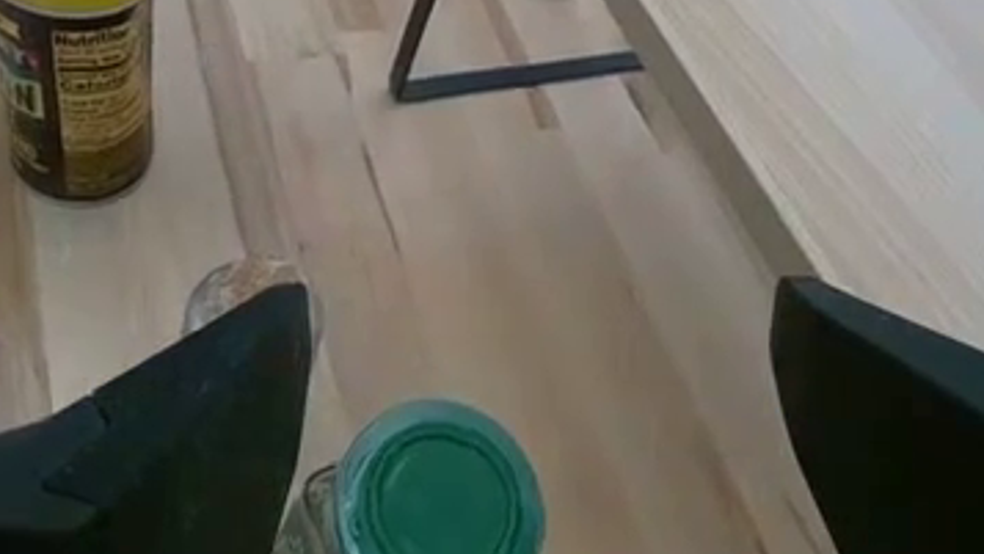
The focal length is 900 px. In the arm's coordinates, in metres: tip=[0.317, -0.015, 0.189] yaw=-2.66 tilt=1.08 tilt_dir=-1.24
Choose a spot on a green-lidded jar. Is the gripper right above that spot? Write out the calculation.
Green-lidded jar: at (428, 494)
Going straight down, the gripper lands at: (399, 548)
Error right in the image ≈ 0.006 m
Error up in the image ≈ 0.012 m
Image right, in the arm's axes = (cos(yaw), sin(yaw)) = (cos(-2.66), sin(-2.66)) = (-0.886, -0.463)
Image up, in the arm's axes = (-sin(yaw), cos(yaw)) = (0.463, -0.886)
Move = error right * image right + error up * image up = 0.006 * (-0.886, -0.463) + 0.012 * (0.463, -0.886) = (0.000, -0.013) m
Target = tip + move = (0.317, -0.015) + (0.000, -0.013) = (0.317, -0.028) m
Distance to move = sqrt(0.000^2 + (-0.013)^2) = 0.013 m
Lined up (within 0.02 m)? 0.013 < 0.02, so yes
